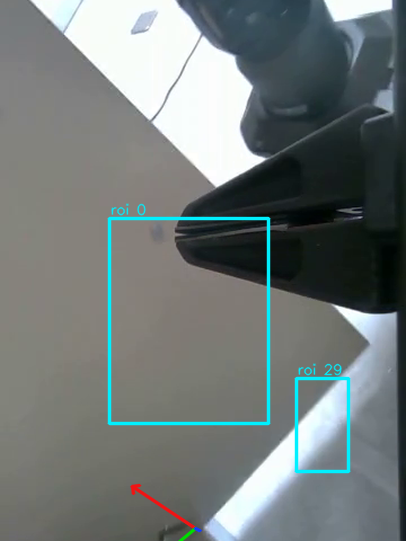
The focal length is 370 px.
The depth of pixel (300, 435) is 62.6 cm.
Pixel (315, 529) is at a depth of 56.1 cm.
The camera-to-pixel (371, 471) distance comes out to 55.4 cm.
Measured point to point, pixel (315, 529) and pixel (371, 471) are 12.3 cm apart.
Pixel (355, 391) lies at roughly 61.0 cm from the camera.
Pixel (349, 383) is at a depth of 62.1 cm.
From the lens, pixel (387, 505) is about 52.8 cm away.
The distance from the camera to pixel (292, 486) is 60.0 cm.
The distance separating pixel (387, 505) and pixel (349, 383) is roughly 17.4 cm.
